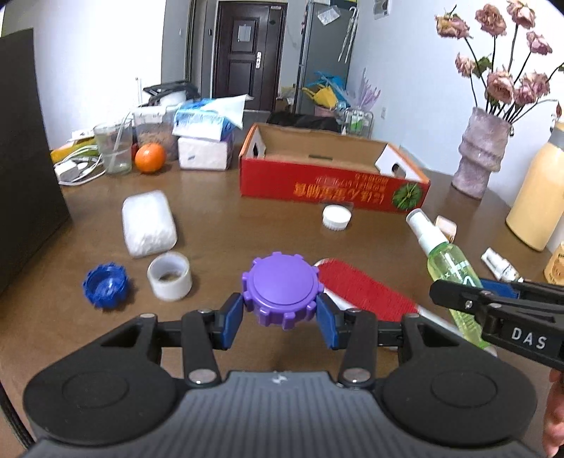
Input: To carry the vase over to the white packet at column 148, row 222, should the arm head toward the left side of the frame?
Output: yes
Input: Nudging the vase so it sits nearer the image's vertical centre line means moving it which way, left or right?
Output: left
Input: Does nudging the white packet at column 148, row 222 toward the right edge of the picture mean closing in on the purple toothed lid at column 282, row 294 sideways?
Output: yes
Input: To make the white cap at column 336, row 216 as far from the camera as the blue lid at column 105, row 285, which way would the white cap at column 336, row 216 need to move, away from the camera or toward the camera?
Output: toward the camera
